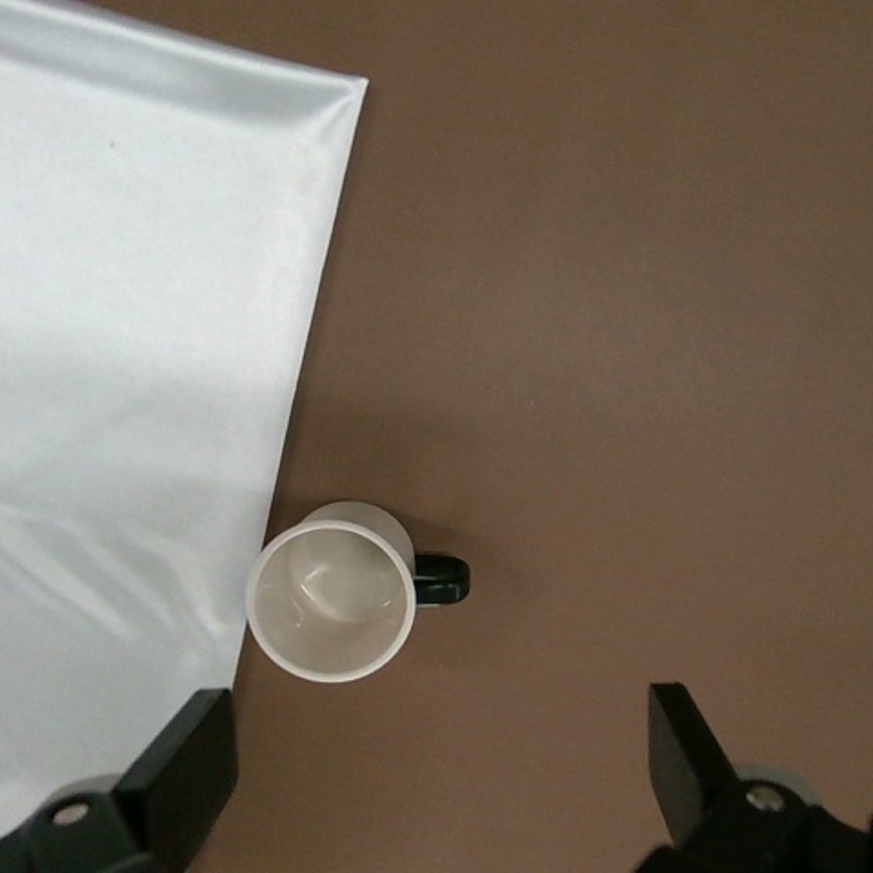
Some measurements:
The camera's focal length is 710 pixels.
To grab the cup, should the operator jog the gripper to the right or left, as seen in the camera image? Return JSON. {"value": "left"}
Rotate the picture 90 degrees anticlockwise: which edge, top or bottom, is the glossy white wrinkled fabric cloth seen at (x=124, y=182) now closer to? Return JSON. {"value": "bottom"}
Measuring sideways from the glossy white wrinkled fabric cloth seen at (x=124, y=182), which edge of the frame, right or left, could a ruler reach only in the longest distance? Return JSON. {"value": "right"}
